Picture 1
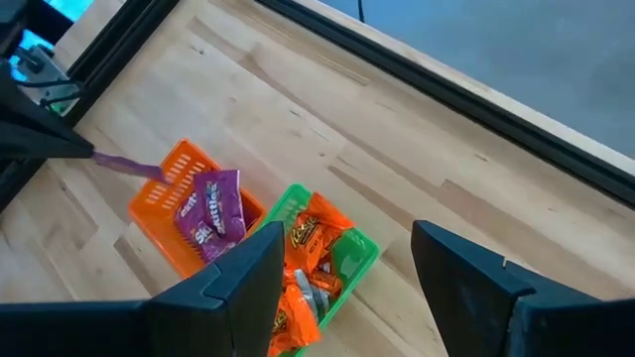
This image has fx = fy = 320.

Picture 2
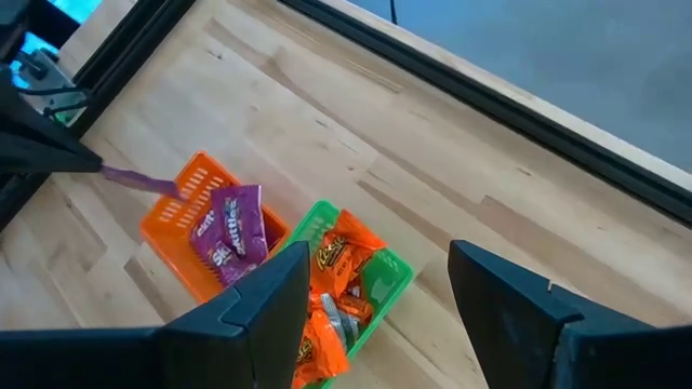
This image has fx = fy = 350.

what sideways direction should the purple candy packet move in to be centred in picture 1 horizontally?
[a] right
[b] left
a
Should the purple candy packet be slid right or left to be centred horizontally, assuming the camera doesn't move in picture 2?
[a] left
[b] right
b
